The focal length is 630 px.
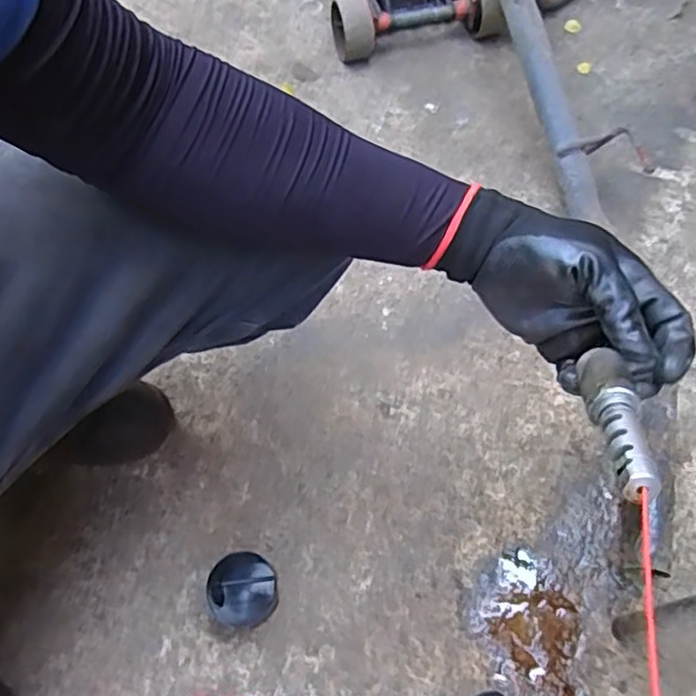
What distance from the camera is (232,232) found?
1.269 feet

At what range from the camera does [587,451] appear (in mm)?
674

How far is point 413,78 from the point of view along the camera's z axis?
0.96 metres

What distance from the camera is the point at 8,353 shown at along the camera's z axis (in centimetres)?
38.5

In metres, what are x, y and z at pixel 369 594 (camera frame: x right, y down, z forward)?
(0.021, 0.242, 0.615)

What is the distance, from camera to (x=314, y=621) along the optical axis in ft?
1.99

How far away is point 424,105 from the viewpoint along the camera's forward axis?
93.6 cm

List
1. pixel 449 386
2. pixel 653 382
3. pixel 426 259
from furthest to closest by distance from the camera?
pixel 449 386, pixel 426 259, pixel 653 382

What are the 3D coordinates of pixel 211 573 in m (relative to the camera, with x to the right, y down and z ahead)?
(-0.129, 0.214, 0.595)

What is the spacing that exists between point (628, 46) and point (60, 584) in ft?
3.52

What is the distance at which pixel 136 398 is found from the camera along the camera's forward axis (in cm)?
65.0

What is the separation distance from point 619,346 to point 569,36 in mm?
822

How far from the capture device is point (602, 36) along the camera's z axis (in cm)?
99.5

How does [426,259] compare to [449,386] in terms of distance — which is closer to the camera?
[426,259]

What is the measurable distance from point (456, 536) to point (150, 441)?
330 mm

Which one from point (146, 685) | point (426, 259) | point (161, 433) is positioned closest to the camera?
point (426, 259)

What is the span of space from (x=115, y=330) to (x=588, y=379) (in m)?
0.29

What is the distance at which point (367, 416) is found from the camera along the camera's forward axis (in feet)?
2.29

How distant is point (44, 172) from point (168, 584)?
40.6 cm

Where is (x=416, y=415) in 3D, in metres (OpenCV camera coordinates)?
(0.076, 0.075, 0.696)

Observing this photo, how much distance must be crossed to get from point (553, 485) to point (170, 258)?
0.47 metres

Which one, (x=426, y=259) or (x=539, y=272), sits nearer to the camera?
(x=539, y=272)
